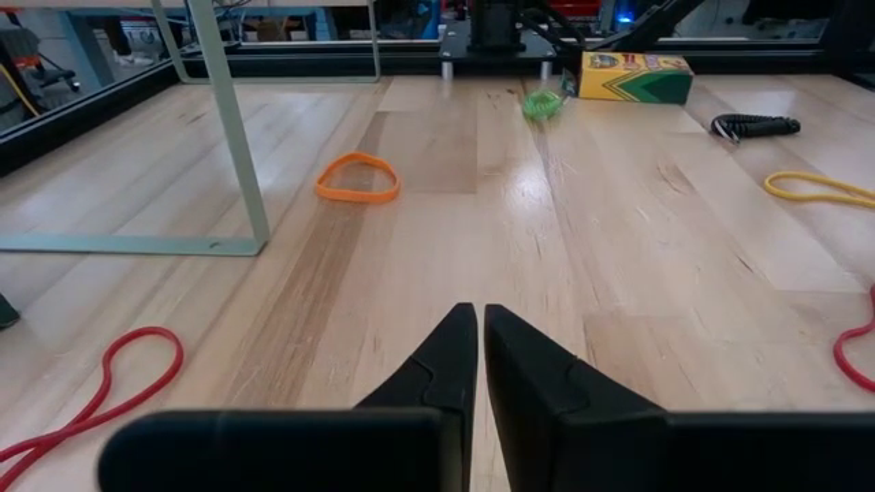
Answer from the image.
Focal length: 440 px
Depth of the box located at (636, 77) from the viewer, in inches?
15.8
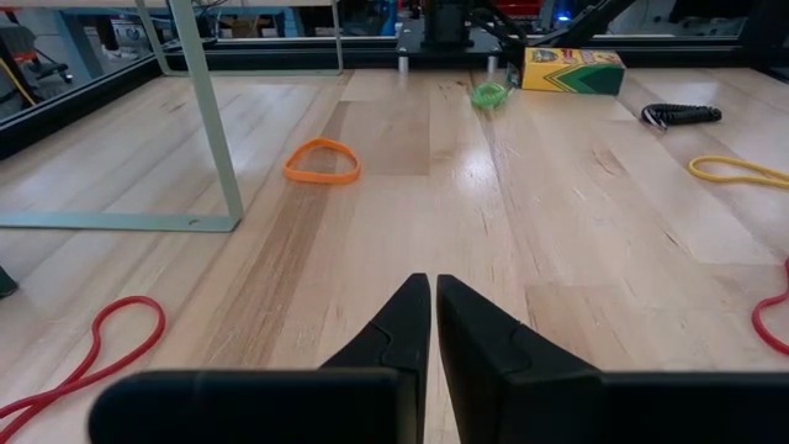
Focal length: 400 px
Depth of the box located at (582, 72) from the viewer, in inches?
15.8
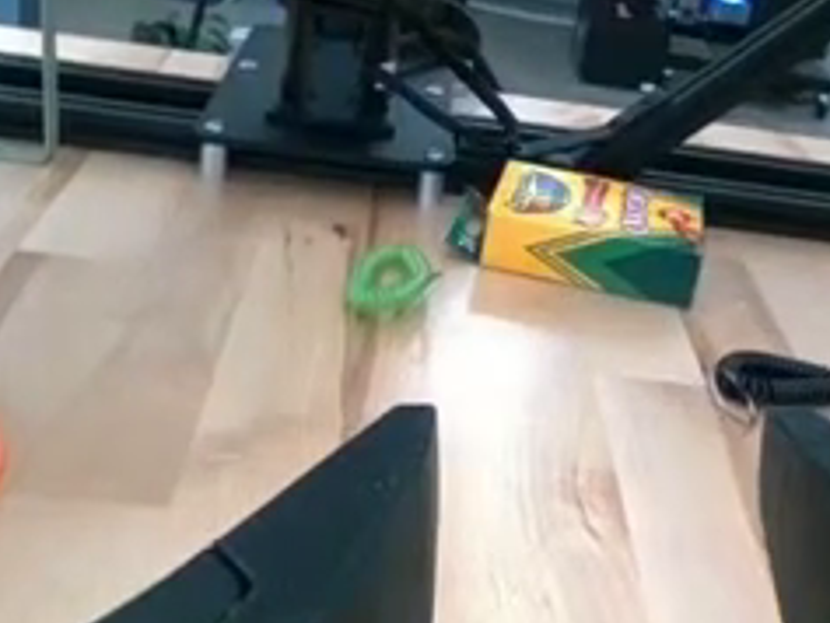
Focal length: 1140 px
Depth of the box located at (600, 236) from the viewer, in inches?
19.6
